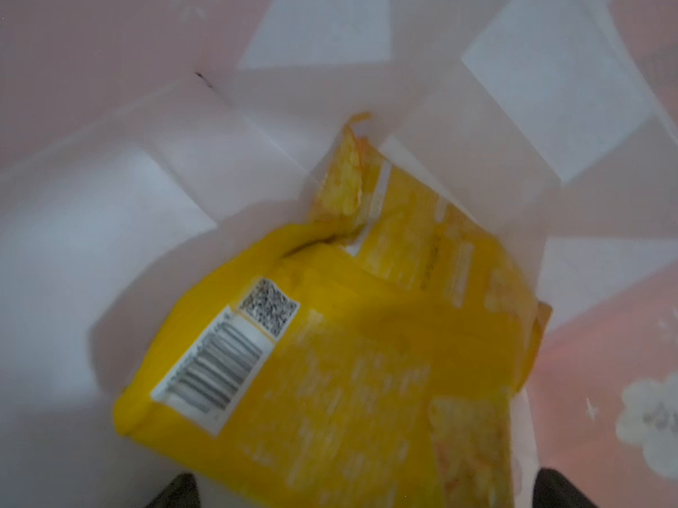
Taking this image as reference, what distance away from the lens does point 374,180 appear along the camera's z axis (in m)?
0.160

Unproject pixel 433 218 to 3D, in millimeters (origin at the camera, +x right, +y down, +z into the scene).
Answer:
(41, -14, 162)

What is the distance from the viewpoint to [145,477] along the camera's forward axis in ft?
0.310

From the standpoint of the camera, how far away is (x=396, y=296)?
0.447ft

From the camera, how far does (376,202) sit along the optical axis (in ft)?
0.509

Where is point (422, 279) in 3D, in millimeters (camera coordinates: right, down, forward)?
(32, 10, 144)

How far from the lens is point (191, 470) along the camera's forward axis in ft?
0.318

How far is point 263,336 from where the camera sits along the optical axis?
114 millimetres

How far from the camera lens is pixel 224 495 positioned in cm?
10.0

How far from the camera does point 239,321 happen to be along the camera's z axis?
112 mm

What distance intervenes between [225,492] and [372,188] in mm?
110

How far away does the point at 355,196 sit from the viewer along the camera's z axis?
151mm

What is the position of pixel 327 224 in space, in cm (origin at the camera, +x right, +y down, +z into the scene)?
(-0.4, -0.9, 14.1)
